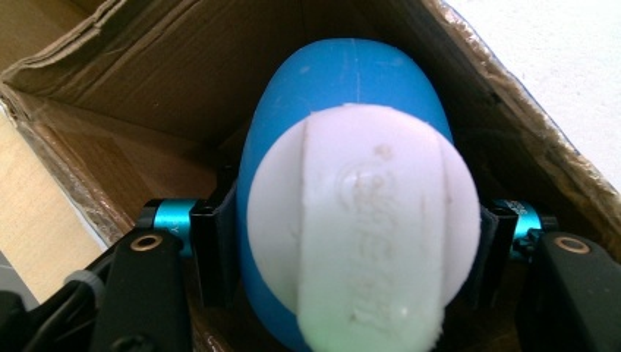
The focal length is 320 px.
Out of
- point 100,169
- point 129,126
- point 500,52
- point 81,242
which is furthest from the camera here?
point 81,242

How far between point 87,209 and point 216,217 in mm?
33

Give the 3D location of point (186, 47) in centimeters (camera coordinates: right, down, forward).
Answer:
(-4.7, -4.8, 11.9)

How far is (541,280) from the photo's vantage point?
6.7 cm

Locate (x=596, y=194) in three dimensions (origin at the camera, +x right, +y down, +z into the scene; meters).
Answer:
(0.065, 0.004, 0.071)

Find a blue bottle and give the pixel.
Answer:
[344, 81]

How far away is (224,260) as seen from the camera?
8.1cm

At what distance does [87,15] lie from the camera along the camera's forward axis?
0.608ft

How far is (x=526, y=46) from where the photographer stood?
0.232m

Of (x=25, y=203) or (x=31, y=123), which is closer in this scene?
(x=31, y=123)

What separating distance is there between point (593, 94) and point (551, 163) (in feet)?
0.713

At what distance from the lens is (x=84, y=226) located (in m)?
0.274

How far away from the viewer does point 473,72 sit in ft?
0.251

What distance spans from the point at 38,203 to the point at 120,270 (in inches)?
11.65

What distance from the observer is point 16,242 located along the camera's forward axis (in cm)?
27.9

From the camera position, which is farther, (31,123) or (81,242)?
(81,242)

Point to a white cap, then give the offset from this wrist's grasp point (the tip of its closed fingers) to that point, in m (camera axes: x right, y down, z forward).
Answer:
(362, 220), offset (-0.001, 0.000, -0.058)

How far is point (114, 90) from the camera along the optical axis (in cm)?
10.9
